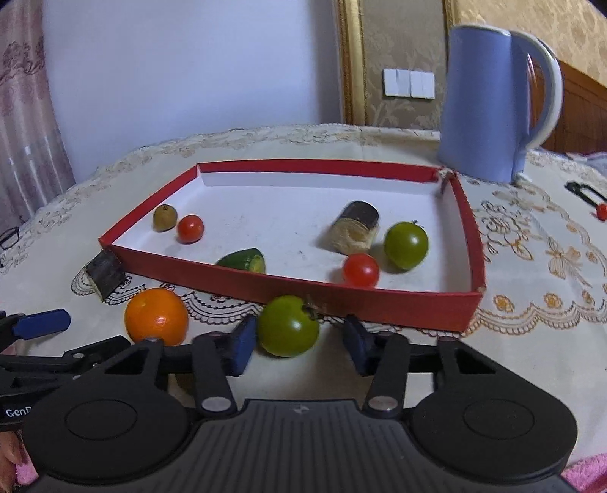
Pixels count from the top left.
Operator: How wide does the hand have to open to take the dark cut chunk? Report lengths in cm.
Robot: 3.3 cm
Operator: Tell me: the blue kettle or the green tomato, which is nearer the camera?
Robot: the green tomato
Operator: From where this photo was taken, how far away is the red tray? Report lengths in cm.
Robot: 15.1 cm
